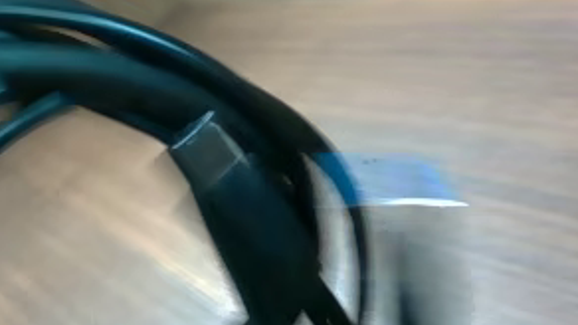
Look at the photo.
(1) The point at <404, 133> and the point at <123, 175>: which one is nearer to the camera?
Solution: the point at <404, 133>
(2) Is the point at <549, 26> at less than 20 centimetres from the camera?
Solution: no
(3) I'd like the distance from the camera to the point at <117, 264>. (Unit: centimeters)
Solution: about 50.9 centimetres
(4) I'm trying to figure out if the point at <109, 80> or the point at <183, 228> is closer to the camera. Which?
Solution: the point at <109, 80>
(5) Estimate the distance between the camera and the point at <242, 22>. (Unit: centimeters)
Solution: about 82.3 centimetres
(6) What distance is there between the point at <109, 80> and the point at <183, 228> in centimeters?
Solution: about 42.7 centimetres
